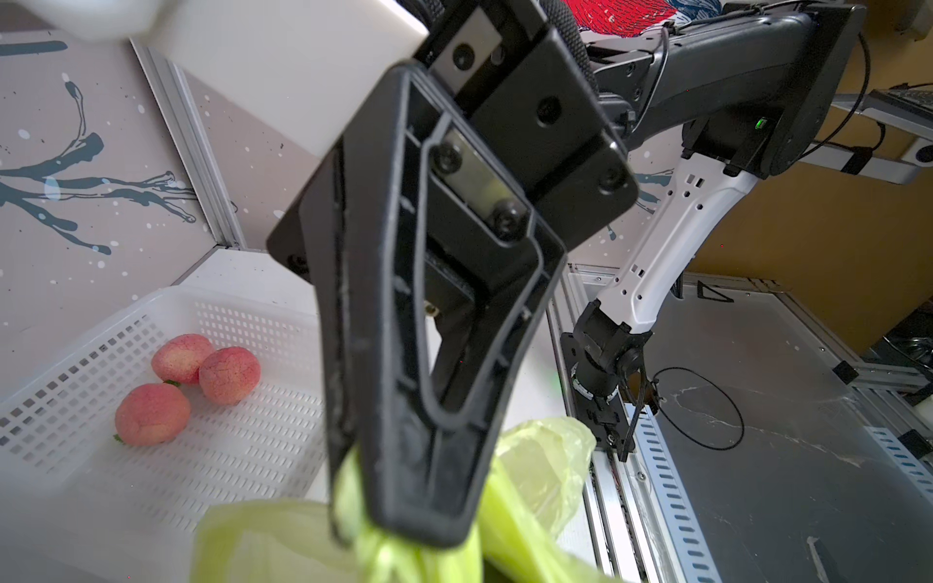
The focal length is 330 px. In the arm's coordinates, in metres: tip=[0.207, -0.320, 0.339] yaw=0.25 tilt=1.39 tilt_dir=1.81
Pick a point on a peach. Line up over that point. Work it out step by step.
Peach: pixel (231, 371)
Spot straight below the gripper: below the picture
Error right in the picture ≈ -0.283 m
Error up in the picture ≈ 0.224 m
Picture right, in the arm's axes = (cos(yaw), sin(yaw)) = (cos(0.25), sin(0.25)) = (0.969, 0.247)
Picture up, in the arm's axes = (-sin(yaw), cos(yaw)) = (-0.247, 0.969)
Move = error right × picture right + error up × picture up = -0.283 × (0.969, 0.247) + 0.224 × (-0.247, 0.969) = (-0.330, 0.147) m
New position = tip + move = (0.207, -0.320) + (-0.330, 0.147) = (-0.123, -0.173) m
Distance to move = √((-0.330)² + 0.147²) = 0.361 m
Lined up before the move (within 0.02 m)? 0.361 ≥ 0.02, so no
